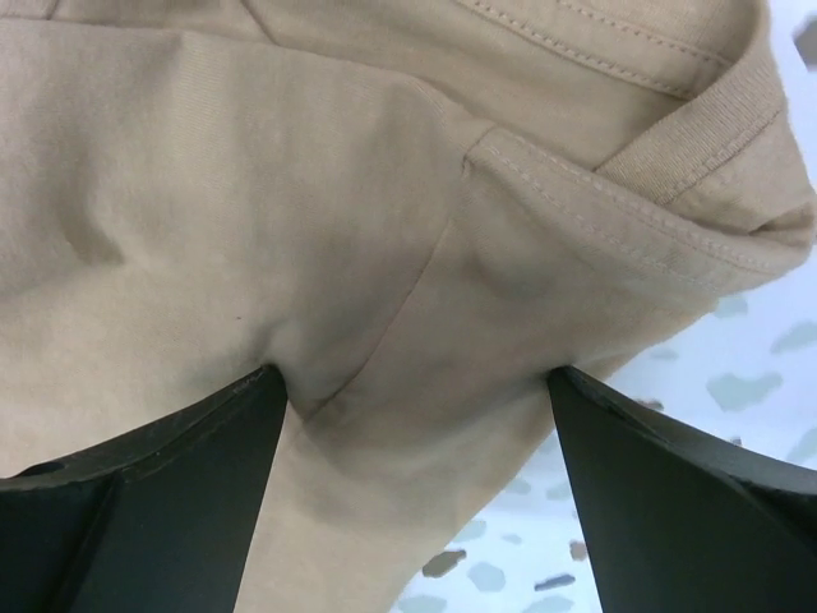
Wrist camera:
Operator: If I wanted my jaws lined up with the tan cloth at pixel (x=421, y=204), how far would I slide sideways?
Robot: Right 2 millimeters
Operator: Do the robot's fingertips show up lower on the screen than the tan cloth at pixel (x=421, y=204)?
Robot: Yes
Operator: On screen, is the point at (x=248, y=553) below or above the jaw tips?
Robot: Below
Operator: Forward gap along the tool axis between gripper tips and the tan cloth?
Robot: 23 millimeters
